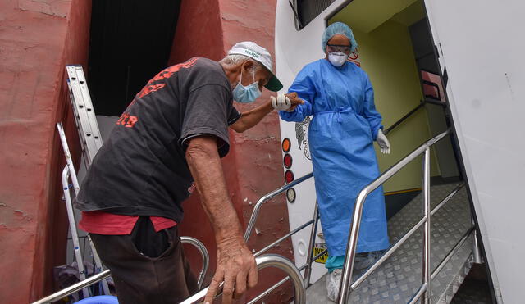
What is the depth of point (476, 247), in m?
1.619
